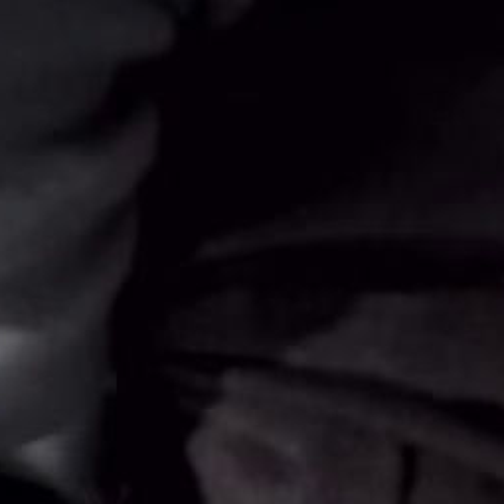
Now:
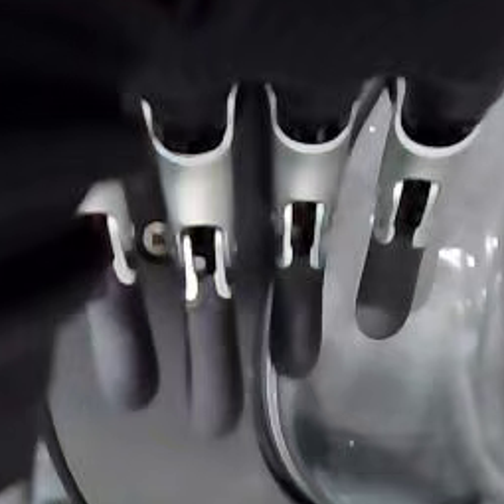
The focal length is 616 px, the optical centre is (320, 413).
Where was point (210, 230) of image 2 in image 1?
moved
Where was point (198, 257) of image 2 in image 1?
moved
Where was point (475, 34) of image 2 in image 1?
on the gripper
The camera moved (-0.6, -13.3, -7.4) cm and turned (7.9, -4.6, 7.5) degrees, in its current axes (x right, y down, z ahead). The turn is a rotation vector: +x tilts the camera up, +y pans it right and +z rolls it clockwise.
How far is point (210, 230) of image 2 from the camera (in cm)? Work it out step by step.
In image 1: it moved, so can't triangulate
Estimated depth ≈ 13.6 cm
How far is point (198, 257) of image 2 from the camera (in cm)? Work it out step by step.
In image 1: it moved, so can't triangulate
Estimated depth ≈ 14.3 cm
